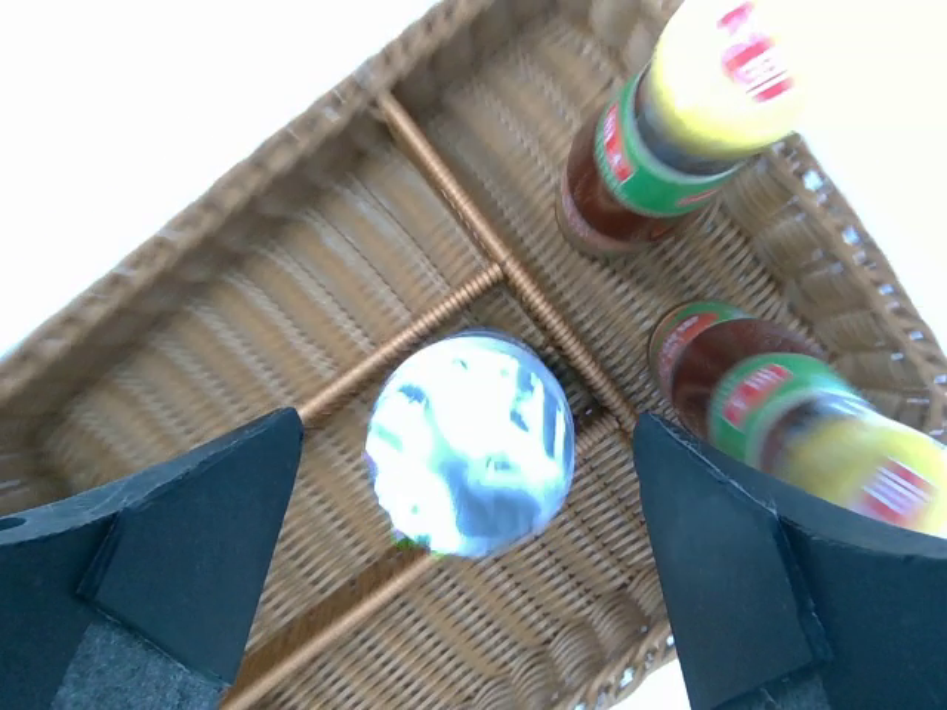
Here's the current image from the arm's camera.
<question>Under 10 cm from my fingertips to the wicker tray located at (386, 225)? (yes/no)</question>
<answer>no</answer>
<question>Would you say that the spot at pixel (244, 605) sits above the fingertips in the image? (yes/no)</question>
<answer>no</answer>
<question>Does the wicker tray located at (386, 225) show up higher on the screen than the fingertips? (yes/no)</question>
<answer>yes</answer>
